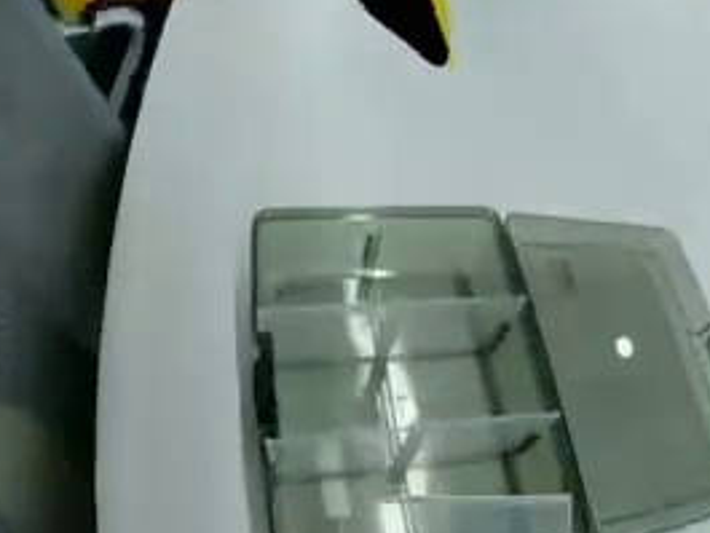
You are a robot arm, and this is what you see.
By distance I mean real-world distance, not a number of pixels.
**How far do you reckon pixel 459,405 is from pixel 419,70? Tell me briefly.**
Pixel 459,405 and pixel 419,70 are 26.2 cm apart.

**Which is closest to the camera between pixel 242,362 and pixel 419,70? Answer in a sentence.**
Weighing pixel 242,362 against pixel 419,70 for camera distance, the nearer is pixel 242,362.

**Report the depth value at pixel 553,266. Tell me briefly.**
Along the camera's viewing axis, pixel 553,266 is 27.4 cm out.

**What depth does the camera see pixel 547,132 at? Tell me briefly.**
Measured from the camera, pixel 547,132 is 38.4 cm away.

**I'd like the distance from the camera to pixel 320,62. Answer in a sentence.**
From where the picture was taken, pixel 320,62 is about 40.1 cm away.

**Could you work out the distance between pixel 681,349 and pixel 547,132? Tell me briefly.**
As the crow flies, pixel 681,349 to pixel 547,132 is 19.2 cm.

